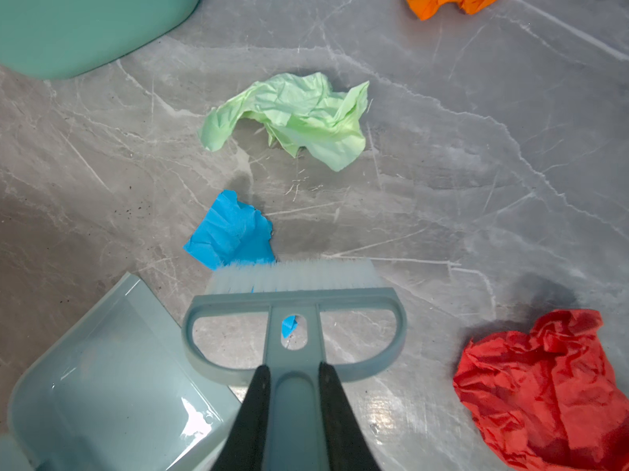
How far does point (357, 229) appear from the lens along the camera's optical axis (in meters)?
0.200

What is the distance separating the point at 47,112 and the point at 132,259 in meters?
0.138

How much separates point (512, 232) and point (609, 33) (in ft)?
0.528

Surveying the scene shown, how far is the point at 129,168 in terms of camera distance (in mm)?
198

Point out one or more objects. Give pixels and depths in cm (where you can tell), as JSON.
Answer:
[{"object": "blue scrap", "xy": [232, 232], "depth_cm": 19.1}, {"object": "brush", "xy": [294, 281]}]

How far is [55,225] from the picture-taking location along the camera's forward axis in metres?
0.194

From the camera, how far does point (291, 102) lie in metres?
0.169

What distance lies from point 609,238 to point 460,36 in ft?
0.570

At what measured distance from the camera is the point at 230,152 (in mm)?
201

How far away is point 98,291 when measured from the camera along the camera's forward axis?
0.192 metres

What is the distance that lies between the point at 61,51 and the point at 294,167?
184mm

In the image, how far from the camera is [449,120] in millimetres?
206

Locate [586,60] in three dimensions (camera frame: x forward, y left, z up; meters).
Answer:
(0.211, -0.203, 0.123)

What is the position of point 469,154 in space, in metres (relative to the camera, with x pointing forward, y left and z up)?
(0.205, -0.114, 0.057)

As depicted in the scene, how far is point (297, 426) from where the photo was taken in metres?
0.069
